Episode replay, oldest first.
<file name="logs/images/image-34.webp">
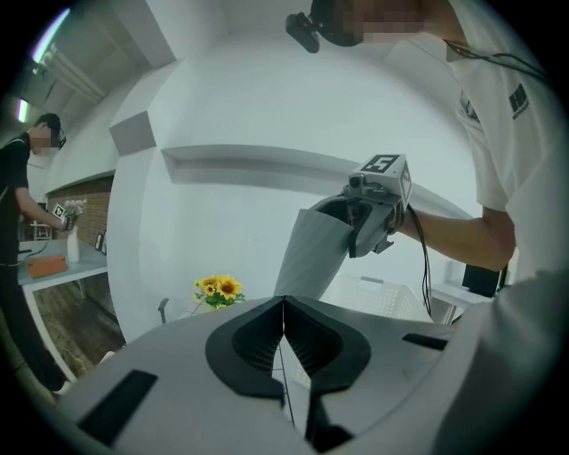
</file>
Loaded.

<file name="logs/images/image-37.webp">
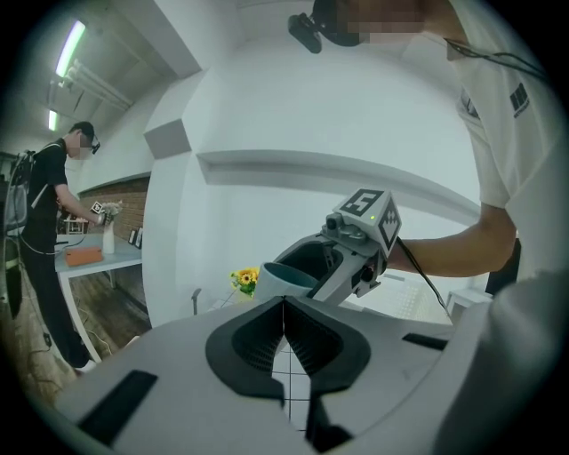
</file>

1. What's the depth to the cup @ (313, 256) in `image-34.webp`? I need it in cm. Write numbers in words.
fifteen centimetres
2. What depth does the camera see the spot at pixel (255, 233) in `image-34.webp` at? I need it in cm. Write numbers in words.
seventy-one centimetres
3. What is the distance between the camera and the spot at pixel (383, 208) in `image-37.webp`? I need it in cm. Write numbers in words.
fourteen centimetres
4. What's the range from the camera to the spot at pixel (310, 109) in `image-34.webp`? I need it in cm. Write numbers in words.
fifty-seven centimetres
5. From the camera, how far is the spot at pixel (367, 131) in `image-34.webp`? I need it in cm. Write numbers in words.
fifty-nine centimetres
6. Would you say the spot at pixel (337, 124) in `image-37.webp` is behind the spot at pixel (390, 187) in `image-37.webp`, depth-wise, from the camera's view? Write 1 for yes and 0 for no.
0
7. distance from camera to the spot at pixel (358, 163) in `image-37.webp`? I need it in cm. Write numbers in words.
sixty centimetres
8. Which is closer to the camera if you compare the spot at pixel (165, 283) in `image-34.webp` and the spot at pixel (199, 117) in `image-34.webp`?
the spot at pixel (199, 117) in `image-34.webp`
